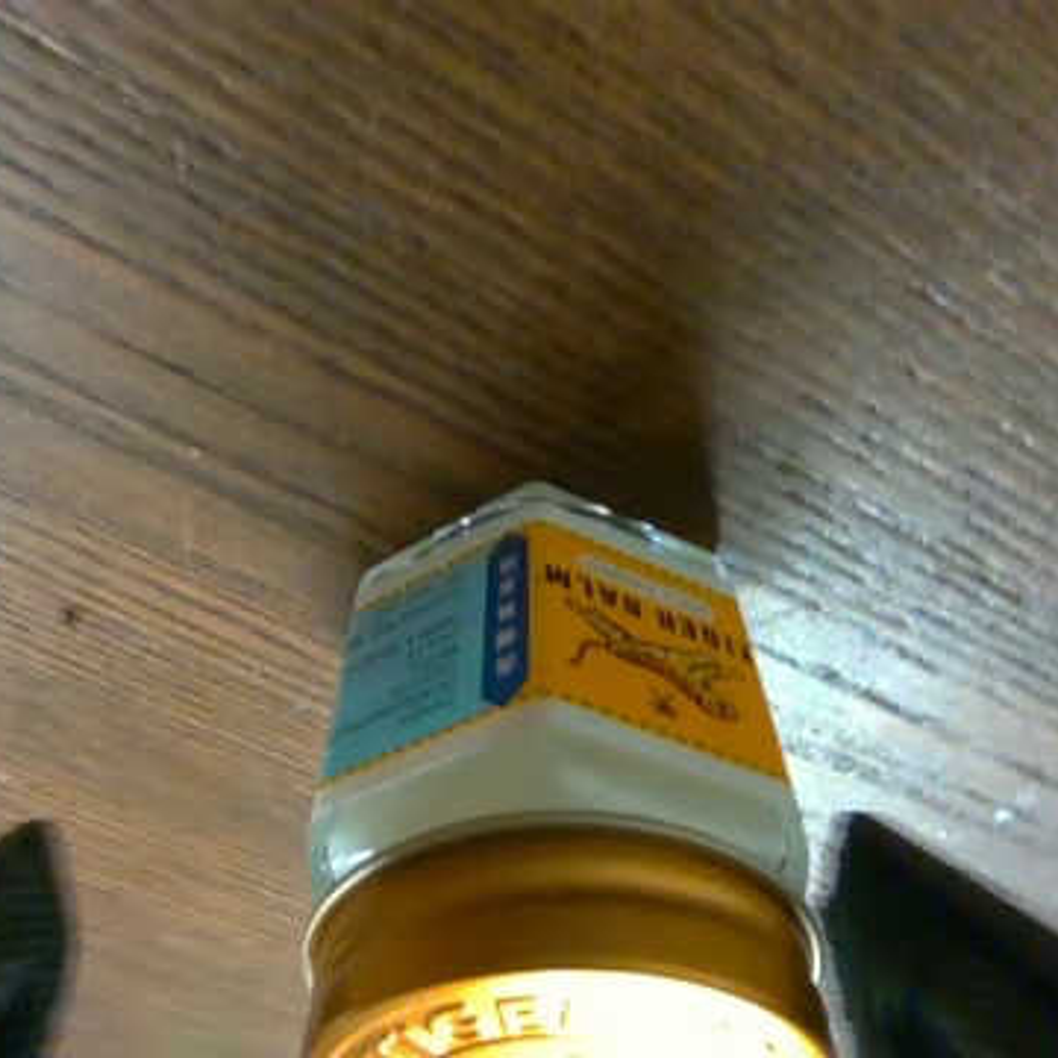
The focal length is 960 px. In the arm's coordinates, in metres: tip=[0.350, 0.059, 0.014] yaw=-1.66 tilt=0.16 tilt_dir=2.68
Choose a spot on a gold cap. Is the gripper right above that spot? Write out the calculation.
Gold cap: at (565, 941)
Where the gripper would land: (461, 690)
Offset right in the picture ≈ 0.010 m
Offset up in the picture ≈ 0.026 m, ignoring height (the point only appears below the landing spot because of the viewpoint)
Picture right, in the arm's axes = (cos(yaw), sin(yaw)) = (cos(-1.66), sin(-1.66)) = (-0.089, -0.996)
Picture up, in the arm's axes = (-sin(yaw), cos(yaw)) = (0.996, -0.089)
Move = offset right · picture right + offset up · picture up = 0.010 · (-0.089, -0.996) + 0.026 · (0.996, -0.089) = (0.025, -0.012) m
Target = tip + move = (0.350, 0.059) + (0.025, -0.012) = (0.375, 0.047) m
Distance to move = √(0.025² + (-0.012)²) = 0.028 m
Lined up (within 0.02 m)? 0.028 ≥ 0.02, so no
